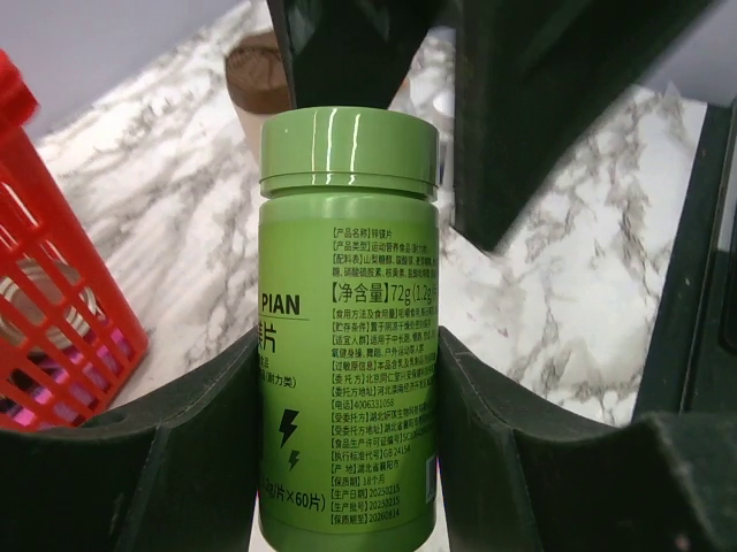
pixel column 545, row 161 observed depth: 100 mm
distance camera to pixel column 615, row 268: 409 mm
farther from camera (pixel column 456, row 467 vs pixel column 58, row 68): Pixel column 58, row 68
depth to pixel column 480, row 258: 422 mm
